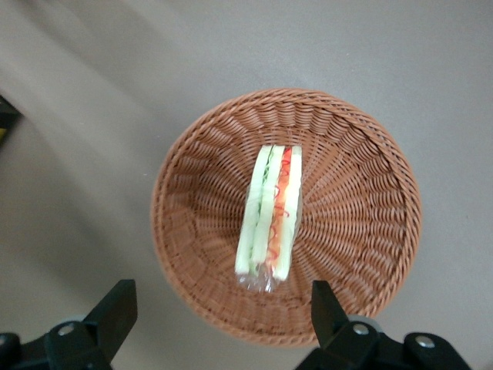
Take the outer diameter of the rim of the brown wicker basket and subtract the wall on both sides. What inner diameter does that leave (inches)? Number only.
10.7
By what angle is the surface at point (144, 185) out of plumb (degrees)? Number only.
90
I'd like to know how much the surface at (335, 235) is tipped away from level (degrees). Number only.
2
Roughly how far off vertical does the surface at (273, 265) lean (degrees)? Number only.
62
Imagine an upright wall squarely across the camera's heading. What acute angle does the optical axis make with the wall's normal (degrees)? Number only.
79
